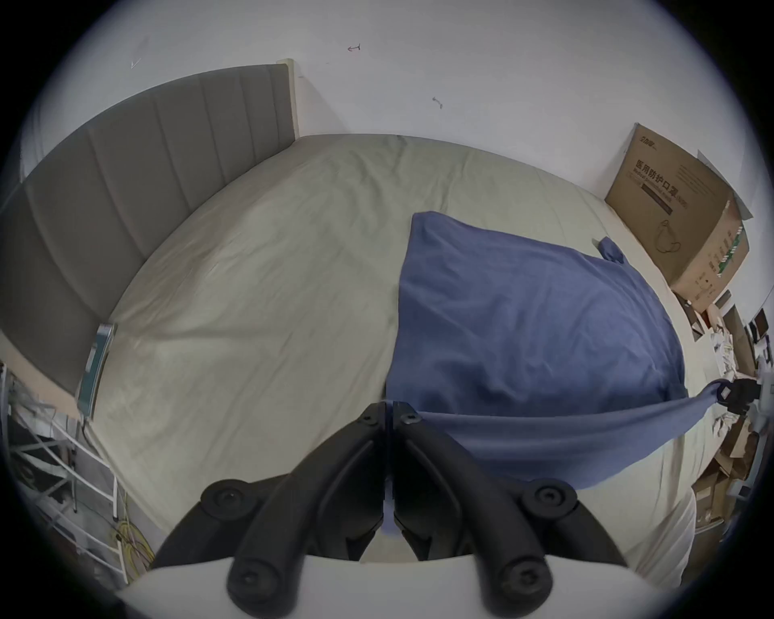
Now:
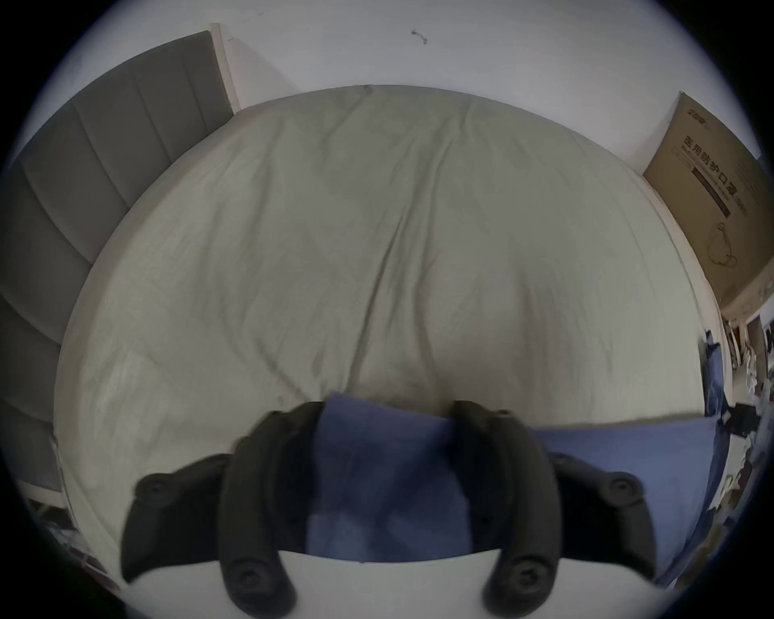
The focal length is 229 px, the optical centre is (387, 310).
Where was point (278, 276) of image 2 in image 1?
[396, 214]
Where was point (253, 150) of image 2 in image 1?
[348, 168]
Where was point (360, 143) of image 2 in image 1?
[412, 175]
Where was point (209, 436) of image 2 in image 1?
[374, 253]
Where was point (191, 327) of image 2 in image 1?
[355, 225]
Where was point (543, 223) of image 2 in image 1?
[497, 212]
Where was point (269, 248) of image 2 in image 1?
[389, 207]
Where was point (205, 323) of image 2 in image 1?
[365, 224]
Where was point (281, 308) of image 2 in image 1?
[401, 222]
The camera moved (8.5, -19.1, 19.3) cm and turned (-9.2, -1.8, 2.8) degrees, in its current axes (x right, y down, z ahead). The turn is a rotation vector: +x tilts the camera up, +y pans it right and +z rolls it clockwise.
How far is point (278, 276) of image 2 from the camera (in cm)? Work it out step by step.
Match in image 1: (396, 214)
Lens distortion: too large to triangulate
Estimated depth ≈ 13.1 cm
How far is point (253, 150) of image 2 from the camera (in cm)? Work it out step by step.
Match in image 1: (348, 168)
Lens distortion: too large to triangulate
Estimated depth ≈ 22.7 cm
